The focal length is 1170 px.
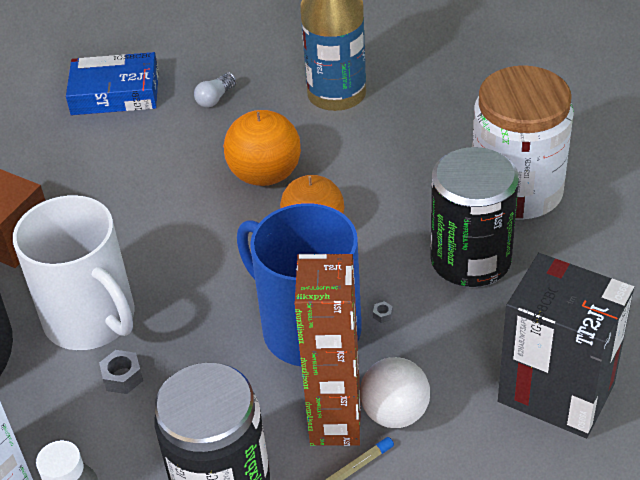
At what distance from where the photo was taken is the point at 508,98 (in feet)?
3.449

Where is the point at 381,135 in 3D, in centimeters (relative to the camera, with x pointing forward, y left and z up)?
(121.3, -6.4, 10.8)

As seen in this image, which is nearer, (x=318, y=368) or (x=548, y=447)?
(x=318, y=368)

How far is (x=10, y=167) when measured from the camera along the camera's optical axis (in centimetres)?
121.1

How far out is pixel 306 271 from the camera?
0.845 metres

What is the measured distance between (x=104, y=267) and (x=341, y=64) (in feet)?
1.181

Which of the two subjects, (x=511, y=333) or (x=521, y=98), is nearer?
(x=511, y=333)

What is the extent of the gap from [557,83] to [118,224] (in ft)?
1.435

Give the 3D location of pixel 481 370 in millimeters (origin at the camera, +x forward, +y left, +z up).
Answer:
(995, -137, -110)

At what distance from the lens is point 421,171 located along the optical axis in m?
1.172

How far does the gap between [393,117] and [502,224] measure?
0.265 meters

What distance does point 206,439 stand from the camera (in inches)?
32.63

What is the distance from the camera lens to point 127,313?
3.202 feet

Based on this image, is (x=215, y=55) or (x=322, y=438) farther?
(x=215, y=55)

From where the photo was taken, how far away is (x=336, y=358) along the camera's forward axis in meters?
0.868

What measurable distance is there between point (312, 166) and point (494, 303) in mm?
251

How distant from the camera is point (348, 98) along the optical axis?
1.236 metres
